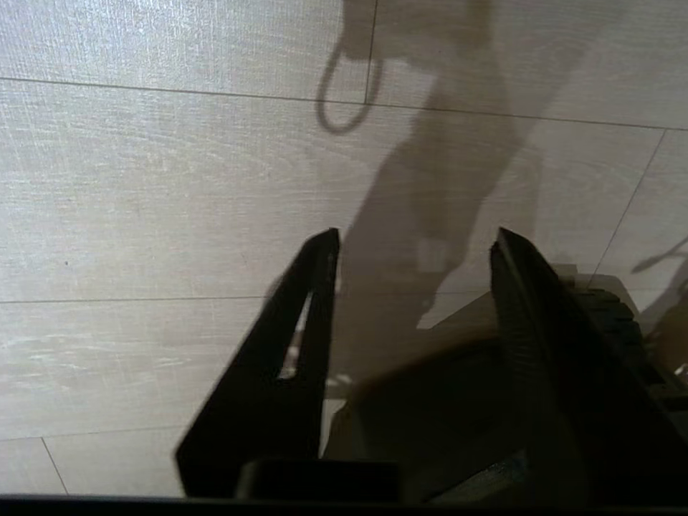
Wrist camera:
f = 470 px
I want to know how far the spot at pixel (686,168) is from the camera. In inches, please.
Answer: 17.4 inches.
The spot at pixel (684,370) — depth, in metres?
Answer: 0.644 metres.
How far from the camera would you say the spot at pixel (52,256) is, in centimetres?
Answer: 41.5 centimetres.
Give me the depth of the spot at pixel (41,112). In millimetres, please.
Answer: 348 millimetres.
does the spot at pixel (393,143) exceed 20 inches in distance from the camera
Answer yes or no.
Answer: No.
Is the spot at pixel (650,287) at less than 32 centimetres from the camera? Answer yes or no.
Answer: No.
